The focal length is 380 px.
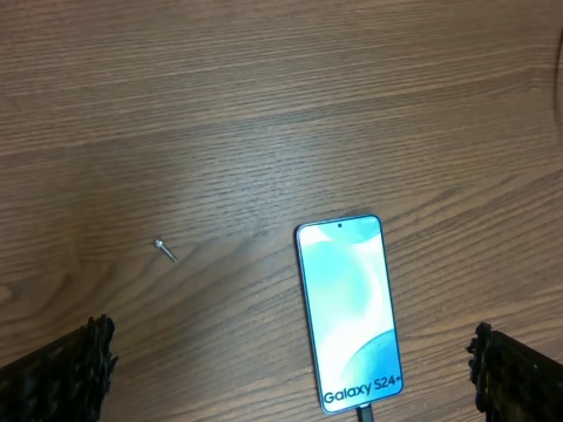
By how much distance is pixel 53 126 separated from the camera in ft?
0.920

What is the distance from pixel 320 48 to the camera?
326 millimetres

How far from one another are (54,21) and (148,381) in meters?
0.275

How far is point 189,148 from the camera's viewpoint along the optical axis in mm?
300

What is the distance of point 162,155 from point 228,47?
103mm

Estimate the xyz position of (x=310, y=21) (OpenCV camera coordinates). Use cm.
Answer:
(2.5, -16.2, 32.5)

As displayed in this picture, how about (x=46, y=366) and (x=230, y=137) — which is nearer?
(x=46, y=366)

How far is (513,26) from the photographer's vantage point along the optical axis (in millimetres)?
370

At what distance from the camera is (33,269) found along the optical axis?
10.82 inches

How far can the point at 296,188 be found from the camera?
318 mm

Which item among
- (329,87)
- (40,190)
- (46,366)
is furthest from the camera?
(329,87)

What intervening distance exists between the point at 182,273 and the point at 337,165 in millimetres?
154

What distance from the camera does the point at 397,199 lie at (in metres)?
0.337

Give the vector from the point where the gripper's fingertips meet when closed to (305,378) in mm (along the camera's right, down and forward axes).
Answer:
(17, 105, 219)

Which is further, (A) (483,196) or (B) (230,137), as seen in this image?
(A) (483,196)

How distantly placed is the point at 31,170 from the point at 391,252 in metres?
0.289

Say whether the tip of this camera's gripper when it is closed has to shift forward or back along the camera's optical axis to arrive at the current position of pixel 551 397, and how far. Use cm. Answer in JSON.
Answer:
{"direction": "back", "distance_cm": 2.7}

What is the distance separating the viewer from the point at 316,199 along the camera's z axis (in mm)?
321

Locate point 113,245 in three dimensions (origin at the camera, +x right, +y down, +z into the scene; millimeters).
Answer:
(-125, 26, 286)

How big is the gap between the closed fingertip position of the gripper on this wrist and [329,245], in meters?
0.220

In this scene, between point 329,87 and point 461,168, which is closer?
point 329,87

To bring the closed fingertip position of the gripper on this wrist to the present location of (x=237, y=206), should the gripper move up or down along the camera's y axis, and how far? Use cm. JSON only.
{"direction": "up", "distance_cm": 3.7}

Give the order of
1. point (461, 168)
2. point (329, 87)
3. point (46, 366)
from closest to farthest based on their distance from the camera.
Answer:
point (46, 366) → point (329, 87) → point (461, 168)

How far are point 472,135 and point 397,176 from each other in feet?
0.297

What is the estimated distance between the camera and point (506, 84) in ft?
1.201

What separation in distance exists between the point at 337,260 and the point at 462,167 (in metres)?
0.155

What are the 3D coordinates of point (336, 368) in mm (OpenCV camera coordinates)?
(45, 130, 311)
